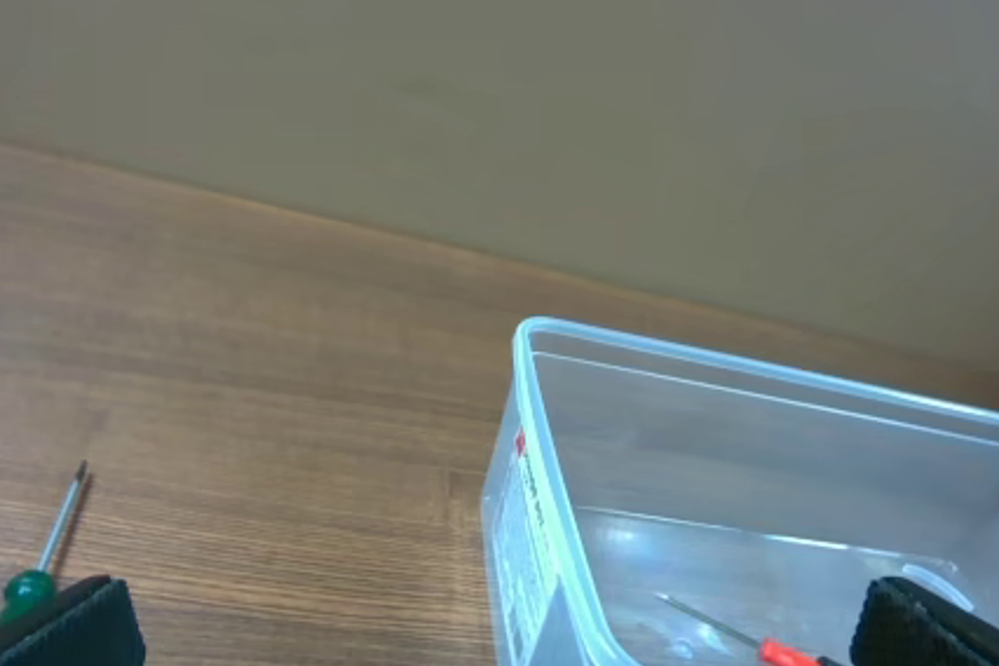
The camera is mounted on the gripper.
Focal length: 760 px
<question>Is the end effector positioned to the right of the green screwdriver located at (24,587)?</question>
<answer>yes</answer>
<question>The container located at (714,479) is the target. Does the green screwdriver located at (24,587) need to go farther from the camera or closer to it to reach it? Answer with one word.</question>
<answer>farther</answer>
<question>To drag the container located at (714,479) across to the green screwdriver located at (24,587), does it go up or down in the image?</question>
<answer>down</answer>
<question>Toward which side of the frame must the container located at (714,479) be moved to get to the green screwdriver located at (24,587)? Say left or right.</question>
<answer>left</answer>
